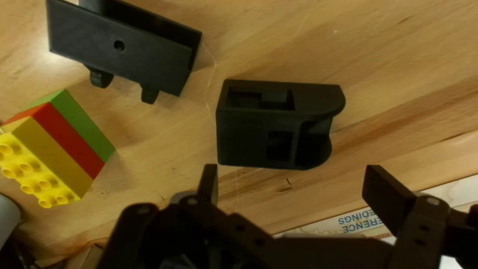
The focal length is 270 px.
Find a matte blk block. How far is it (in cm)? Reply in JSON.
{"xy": [274, 115], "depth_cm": 15.6}
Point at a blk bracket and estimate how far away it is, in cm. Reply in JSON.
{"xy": [130, 44], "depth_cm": 15.0}
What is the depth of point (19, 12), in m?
0.177
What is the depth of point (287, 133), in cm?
16.6
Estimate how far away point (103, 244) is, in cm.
33.6
